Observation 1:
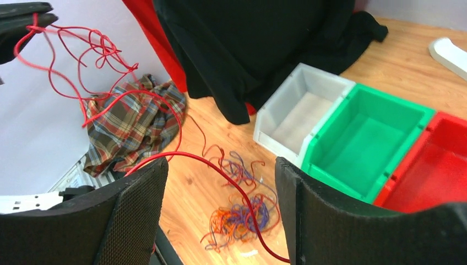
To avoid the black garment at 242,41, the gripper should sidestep left.
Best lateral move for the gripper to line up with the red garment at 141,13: left.
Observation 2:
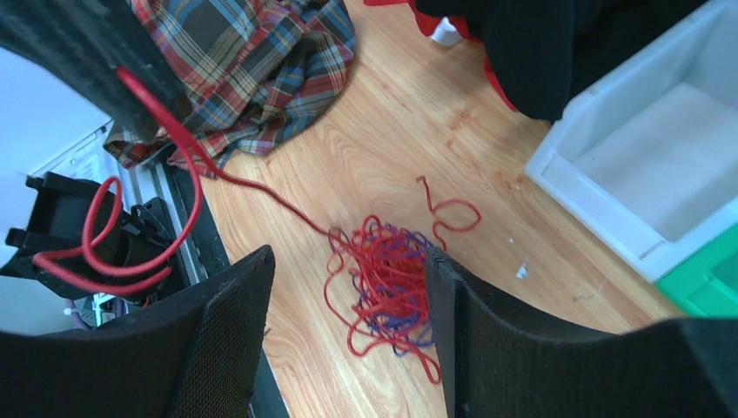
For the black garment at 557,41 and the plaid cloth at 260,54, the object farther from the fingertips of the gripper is the plaid cloth.
